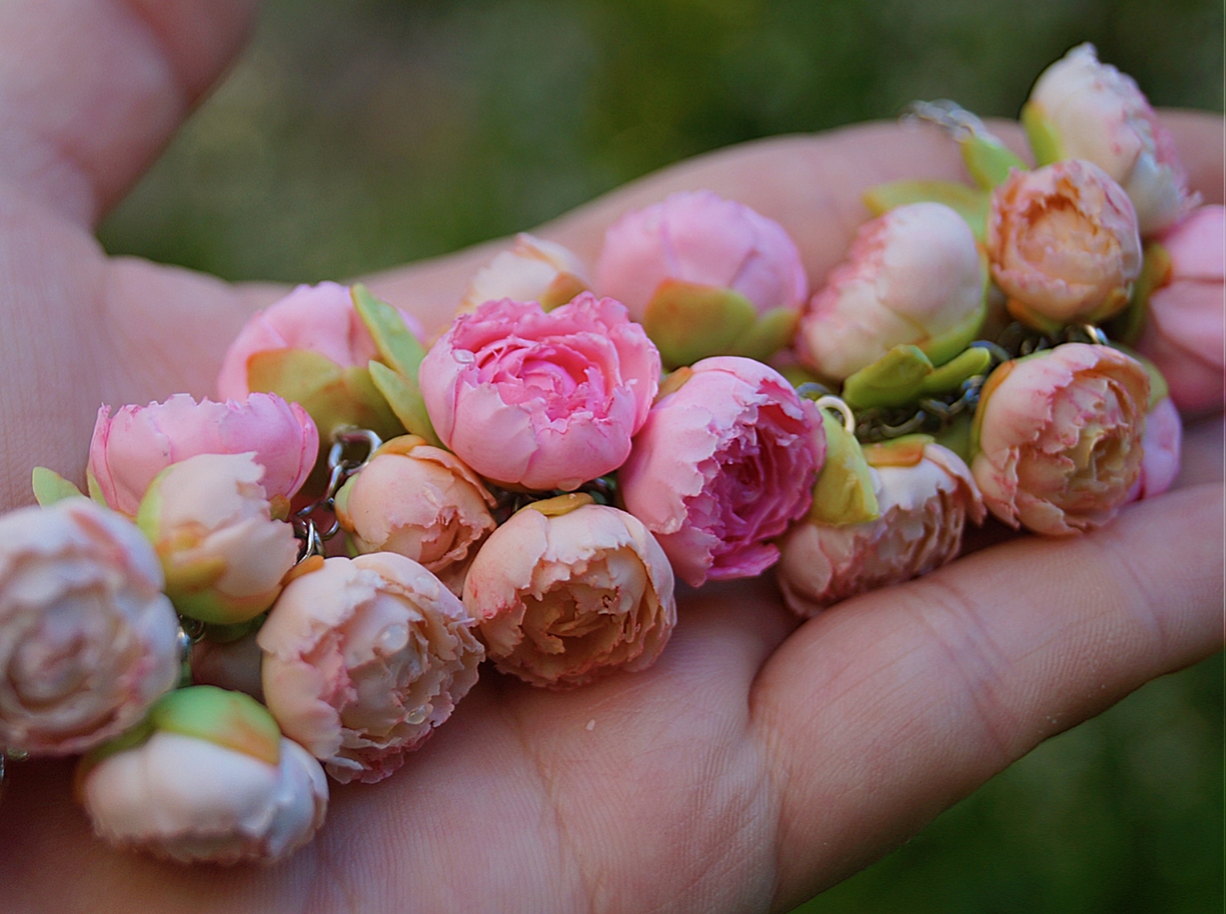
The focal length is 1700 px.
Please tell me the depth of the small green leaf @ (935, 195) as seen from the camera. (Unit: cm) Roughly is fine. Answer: 15 centimeters
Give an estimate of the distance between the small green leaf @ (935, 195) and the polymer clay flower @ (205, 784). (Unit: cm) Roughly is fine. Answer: 8 centimeters
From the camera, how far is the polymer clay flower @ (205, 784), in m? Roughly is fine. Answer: 0.10 meters
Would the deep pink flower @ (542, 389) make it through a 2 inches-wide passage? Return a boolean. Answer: true
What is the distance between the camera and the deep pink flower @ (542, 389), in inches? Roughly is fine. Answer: 5 inches
